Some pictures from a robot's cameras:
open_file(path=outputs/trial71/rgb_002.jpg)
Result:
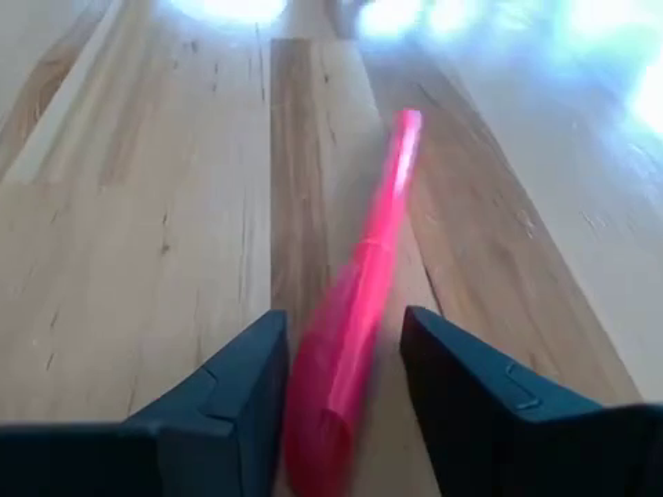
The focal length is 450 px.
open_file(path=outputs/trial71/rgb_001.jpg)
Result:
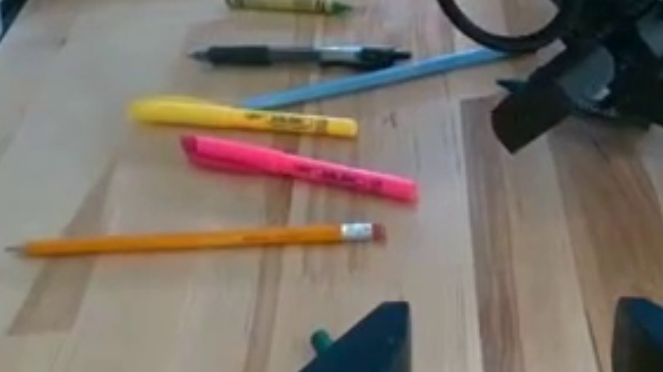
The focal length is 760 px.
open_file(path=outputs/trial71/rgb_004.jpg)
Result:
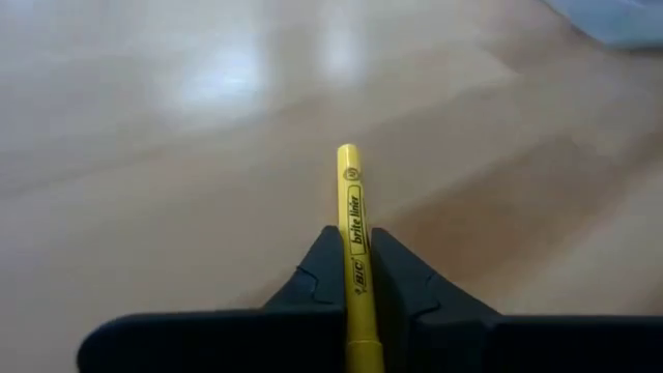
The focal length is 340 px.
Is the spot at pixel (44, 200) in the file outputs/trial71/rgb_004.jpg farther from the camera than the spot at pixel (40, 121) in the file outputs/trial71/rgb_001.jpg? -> no
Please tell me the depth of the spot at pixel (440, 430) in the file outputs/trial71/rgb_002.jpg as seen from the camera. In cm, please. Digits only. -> 7.5
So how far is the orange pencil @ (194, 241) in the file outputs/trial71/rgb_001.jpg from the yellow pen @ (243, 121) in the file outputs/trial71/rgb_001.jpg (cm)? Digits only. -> 8.6
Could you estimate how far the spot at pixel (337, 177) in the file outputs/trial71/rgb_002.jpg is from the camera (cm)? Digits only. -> 12.4
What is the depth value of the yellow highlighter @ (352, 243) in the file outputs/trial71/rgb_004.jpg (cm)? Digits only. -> 9.9
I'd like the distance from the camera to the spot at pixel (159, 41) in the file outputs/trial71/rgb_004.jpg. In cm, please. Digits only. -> 16.3
